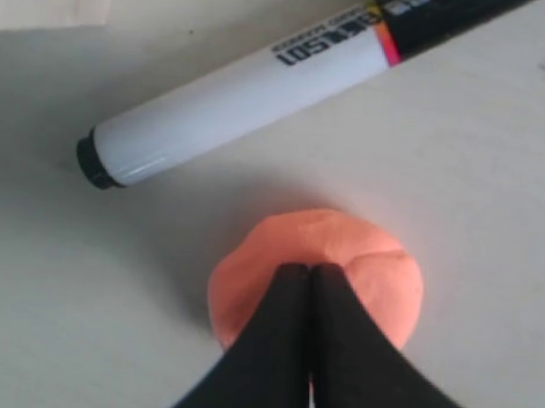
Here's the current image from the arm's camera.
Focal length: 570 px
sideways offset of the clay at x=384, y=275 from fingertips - 0.6 inches right
